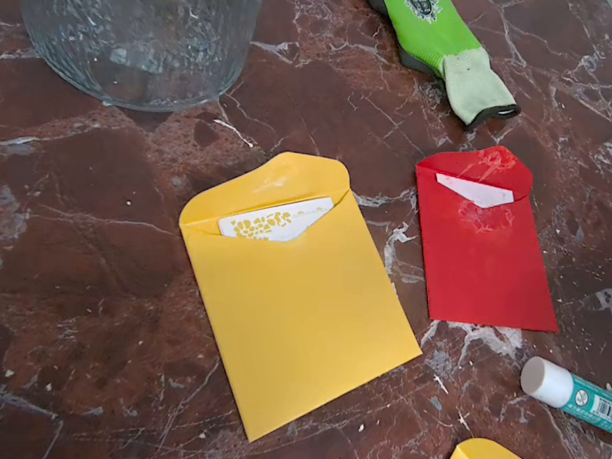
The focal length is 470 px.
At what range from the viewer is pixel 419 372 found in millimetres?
273

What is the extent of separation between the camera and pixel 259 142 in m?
0.308

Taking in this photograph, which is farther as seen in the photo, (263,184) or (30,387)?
(263,184)

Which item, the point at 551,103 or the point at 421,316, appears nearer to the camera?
the point at 421,316

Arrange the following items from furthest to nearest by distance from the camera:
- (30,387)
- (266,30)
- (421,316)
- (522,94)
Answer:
(522,94)
(266,30)
(421,316)
(30,387)

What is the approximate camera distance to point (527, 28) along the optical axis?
0.495 m

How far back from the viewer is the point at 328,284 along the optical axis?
0.277m

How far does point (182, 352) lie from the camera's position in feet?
0.787

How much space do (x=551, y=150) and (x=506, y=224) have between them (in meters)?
0.123

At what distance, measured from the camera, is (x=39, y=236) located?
244 millimetres

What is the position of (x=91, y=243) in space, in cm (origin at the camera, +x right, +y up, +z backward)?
(-10.2, -0.6, -25.0)

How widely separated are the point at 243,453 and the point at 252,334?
0.171 feet

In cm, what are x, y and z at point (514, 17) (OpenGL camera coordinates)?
(23.7, 22.5, -49.3)

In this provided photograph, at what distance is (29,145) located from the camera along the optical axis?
262 millimetres

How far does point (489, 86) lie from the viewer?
40.1 cm

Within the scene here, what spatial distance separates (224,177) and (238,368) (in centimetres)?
10.6

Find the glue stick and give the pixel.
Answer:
(584,400)

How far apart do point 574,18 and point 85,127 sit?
574 mm
